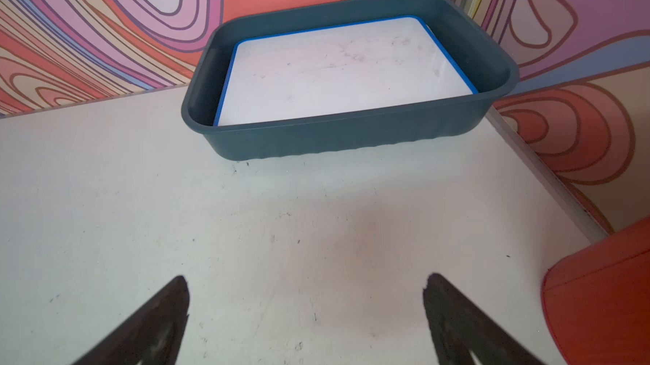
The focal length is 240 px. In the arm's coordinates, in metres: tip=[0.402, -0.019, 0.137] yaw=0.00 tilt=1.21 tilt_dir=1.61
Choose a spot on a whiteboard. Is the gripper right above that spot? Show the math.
Whiteboard: at (342, 74)
Going straight down, the gripper lands at: (324, 340)
Gap right in the picture: about 0.034 m
Gap up in the picture: about 0.264 m
Picture right, in the arm's axes = (cos(yaw), sin(yaw)) = (cos(0.00), sin(0.00)) = (1.000, 0.000)
Picture up, in the arm's axes = (-sin(yaw), cos(yaw)) = (0.000, 1.000)
Move = gap right * picture right + gap up * picture up = 0.034 * (1.000, 0.000) + 0.264 * (0.000, 1.000) = (0.034, 0.264) m
Target = tip + move = (0.402, -0.019) + (0.034, 0.264) = (0.436, 0.245) m
Distance to move = sqrt(0.034^2 + 0.264^2) = 0.266 m
Lined up (within 0.02 m)? 0.266 >= 0.02, so no
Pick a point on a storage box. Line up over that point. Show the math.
Storage box: at (342, 137)
Going straight down, the gripper lands at: (324, 340)
Gap right in the picture: about 0.025 m
Gap up in the picture: about 0.161 m
Picture right, in the arm's axes = (cos(yaw), sin(yaw)) = (cos(0.00), sin(0.00)) = (1.000, 0.000)
Picture up, in the arm's axes = (-sin(yaw), cos(yaw)) = (0.000, 1.000)
Move = gap right * picture right + gap up * picture up = 0.025 * (1.000, 0.000) + 0.161 * (0.000, 1.000) = (0.025, 0.161) m
Target = tip + move = (0.402, -0.019) + (0.025, 0.161) = (0.427, 0.142) m
Distance to move = sqrt(0.025^2 + 0.161^2) = 0.163 m
Lined up to begin with (within 0.02 m)? 0.163 >= 0.02, so no
